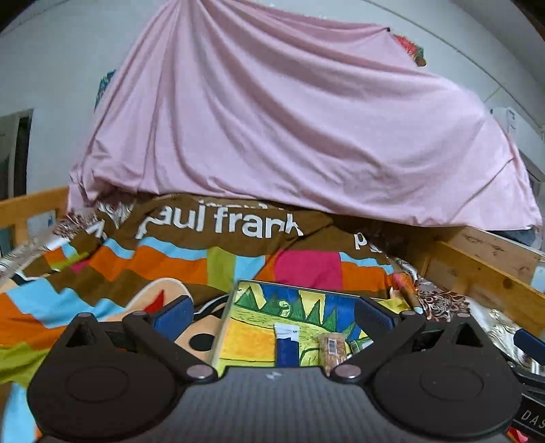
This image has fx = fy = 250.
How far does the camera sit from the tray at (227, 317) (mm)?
389 mm
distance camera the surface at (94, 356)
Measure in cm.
5.4 cm
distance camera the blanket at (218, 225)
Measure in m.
0.525 m
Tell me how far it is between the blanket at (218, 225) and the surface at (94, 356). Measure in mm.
479 mm
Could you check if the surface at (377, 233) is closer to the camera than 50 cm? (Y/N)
N
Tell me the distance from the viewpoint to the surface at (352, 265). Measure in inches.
20.6 in
